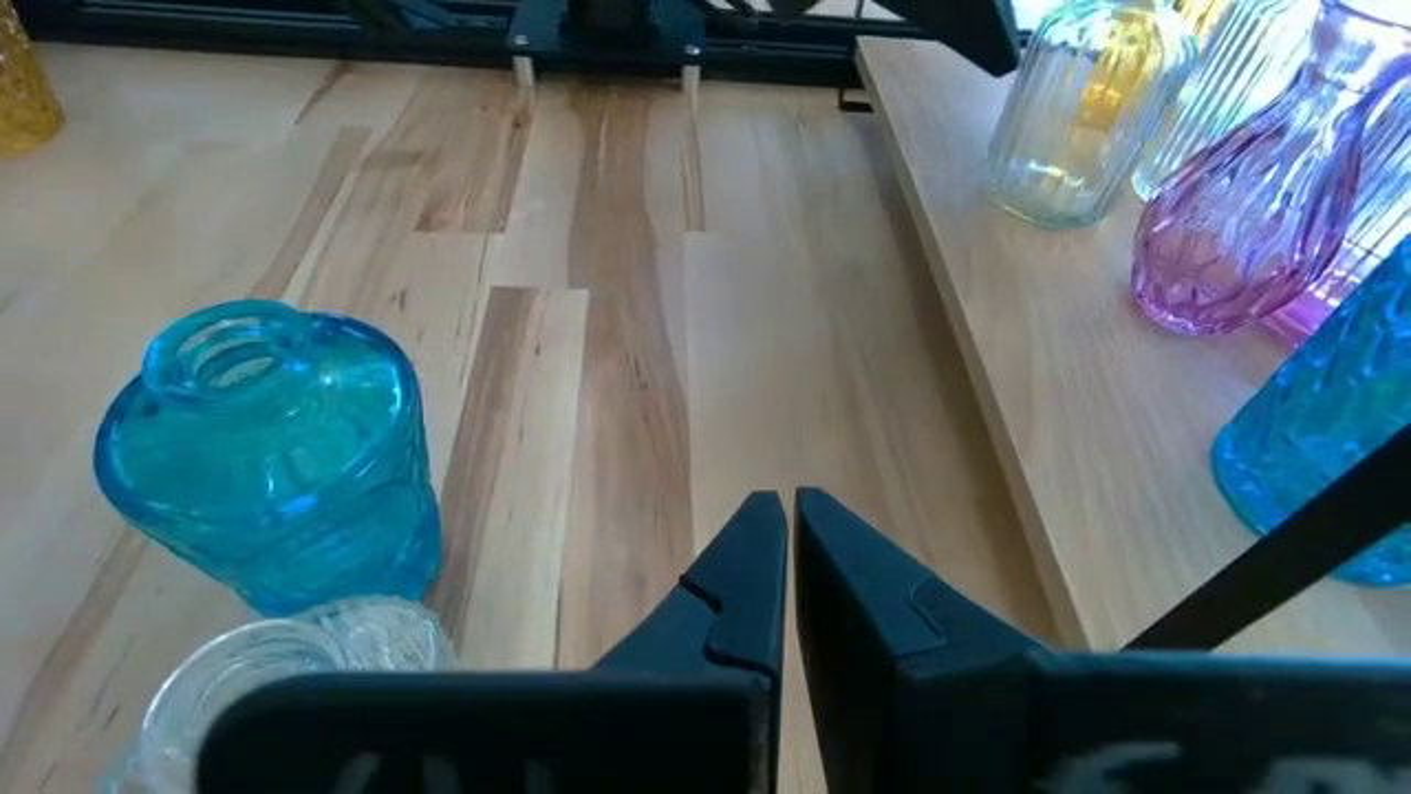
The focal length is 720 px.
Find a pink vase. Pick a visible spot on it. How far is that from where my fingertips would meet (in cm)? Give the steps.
Where the fingertips would meet: at (789, 520), depth ≈ 10.9 cm
Pink vase: at (1242, 228), depth ≈ 24.2 cm
Ahead = object depth - fingertip depth = 24.2 - 10.9 = 13.3 cm
Right of the fingertips ≈ 16.8 cm
Down from the fingertips ≈ -7.7 cm
Distance = √(ahead² + right² + down²) = √(13.3² + 16.8² + (-7.7)²) = 22.8 cm
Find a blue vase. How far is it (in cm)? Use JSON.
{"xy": [261, 433], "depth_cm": 16.2}
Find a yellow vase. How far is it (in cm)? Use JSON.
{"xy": [31, 113], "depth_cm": 36.7}
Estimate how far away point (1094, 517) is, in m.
0.21
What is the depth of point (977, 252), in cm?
30.2
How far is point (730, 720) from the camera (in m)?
0.04
